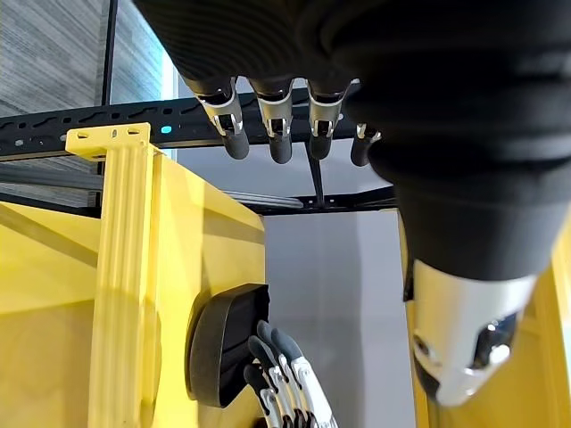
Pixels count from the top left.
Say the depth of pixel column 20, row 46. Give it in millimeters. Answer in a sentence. The range from the camera to pixel column 20, row 46 is 629mm.
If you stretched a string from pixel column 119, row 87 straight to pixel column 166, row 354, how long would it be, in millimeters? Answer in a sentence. Taking depth into account, pixel column 119, row 87 and pixel column 166, row 354 are 901mm apart.
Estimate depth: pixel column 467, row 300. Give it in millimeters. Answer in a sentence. The range from the camera to pixel column 467, row 300 is 56mm.
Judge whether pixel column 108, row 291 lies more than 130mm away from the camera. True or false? True.
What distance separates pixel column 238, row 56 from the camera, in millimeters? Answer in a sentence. The scene depth at pixel column 238, row 56 is 72mm.
